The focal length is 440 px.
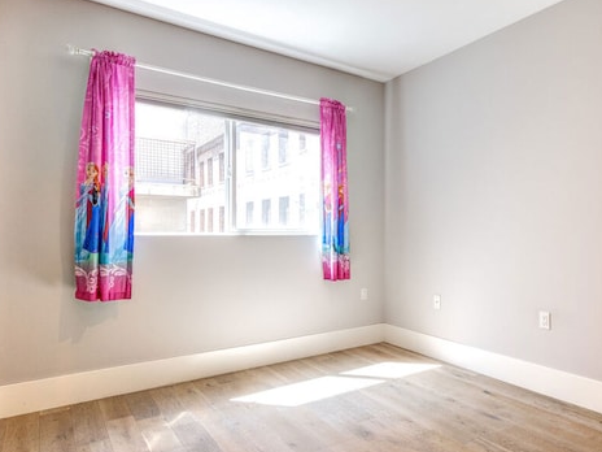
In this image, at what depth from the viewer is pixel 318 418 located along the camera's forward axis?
2461mm

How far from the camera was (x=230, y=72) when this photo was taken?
3.34m

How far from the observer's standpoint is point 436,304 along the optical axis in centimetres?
351

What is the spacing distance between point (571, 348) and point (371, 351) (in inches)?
63.9

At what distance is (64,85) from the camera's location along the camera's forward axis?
2804 millimetres

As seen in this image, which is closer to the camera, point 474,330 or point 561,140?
point 561,140

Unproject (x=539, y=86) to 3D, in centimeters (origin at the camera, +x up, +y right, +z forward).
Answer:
(91, 155, 276)

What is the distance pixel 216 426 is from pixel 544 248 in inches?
89.2

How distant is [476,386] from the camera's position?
9.34 ft

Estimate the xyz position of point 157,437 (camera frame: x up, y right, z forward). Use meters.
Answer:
(-1.09, -0.73, 2.31)

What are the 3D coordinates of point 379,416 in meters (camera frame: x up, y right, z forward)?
(-1.10, 0.46, 2.47)

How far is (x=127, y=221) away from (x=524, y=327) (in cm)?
267

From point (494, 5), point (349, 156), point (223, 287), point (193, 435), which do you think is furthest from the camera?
point (349, 156)

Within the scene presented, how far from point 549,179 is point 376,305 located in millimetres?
1916

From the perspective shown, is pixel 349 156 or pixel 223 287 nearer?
pixel 223 287

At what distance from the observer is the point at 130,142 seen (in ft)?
9.44

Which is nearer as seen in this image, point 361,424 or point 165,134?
point 361,424

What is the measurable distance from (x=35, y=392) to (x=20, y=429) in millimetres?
256

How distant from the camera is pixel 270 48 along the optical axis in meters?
3.44

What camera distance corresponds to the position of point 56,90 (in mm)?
2786

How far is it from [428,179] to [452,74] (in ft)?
2.74

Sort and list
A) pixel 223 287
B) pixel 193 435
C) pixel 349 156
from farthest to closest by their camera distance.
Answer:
pixel 349 156
pixel 223 287
pixel 193 435

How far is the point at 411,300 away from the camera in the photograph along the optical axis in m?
3.76
